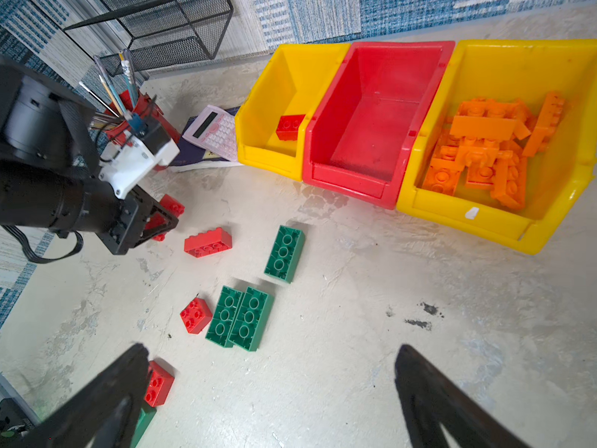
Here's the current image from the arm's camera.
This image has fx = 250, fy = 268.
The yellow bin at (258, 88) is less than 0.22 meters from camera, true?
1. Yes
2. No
2

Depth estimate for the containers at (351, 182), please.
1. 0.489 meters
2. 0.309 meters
2

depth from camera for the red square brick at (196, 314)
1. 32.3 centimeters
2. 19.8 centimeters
1

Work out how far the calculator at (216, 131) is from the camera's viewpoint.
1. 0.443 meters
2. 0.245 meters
1

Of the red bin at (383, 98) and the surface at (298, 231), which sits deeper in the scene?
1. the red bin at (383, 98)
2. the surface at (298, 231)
1

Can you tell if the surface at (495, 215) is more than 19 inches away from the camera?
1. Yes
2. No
2

